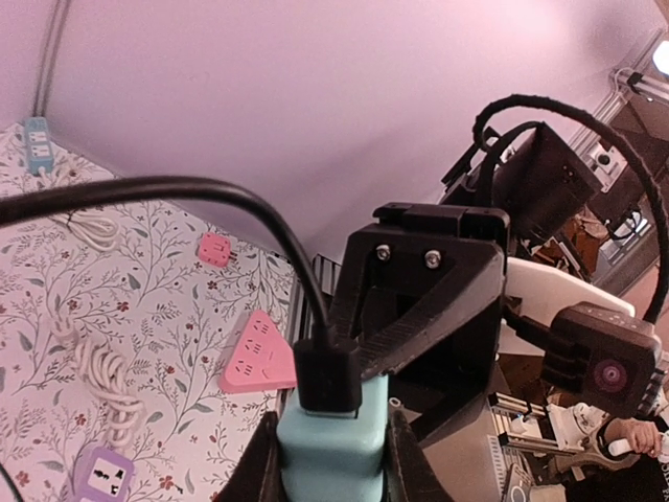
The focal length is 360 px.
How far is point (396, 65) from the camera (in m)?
0.557
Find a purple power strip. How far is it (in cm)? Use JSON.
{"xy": [106, 478], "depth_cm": 26.2}
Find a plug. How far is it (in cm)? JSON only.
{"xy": [326, 370], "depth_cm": 7.6}
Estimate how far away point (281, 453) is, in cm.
7.5
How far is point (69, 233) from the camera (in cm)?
46.5
